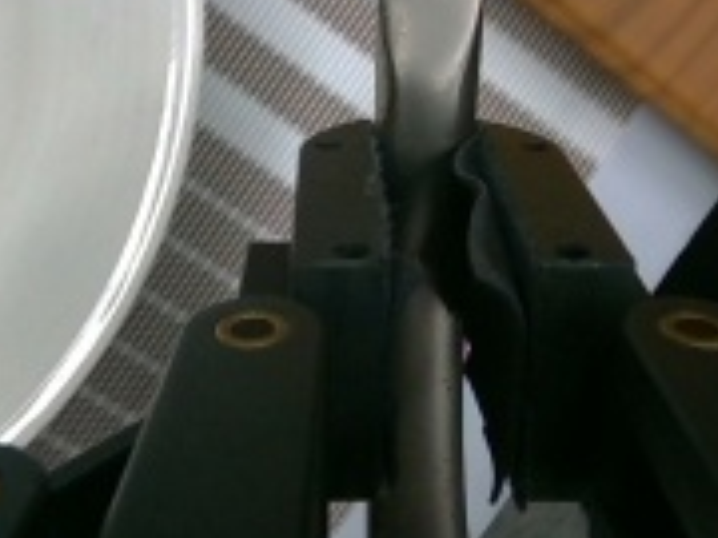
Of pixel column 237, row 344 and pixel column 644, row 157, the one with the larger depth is pixel column 644, row 157.
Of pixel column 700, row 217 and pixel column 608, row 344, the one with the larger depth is pixel column 700, row 217.
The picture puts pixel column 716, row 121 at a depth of 203 mm.
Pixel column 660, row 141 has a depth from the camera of 203 mm.
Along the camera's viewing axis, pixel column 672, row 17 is 198 mm out.
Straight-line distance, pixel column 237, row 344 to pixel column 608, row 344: 33 mm.
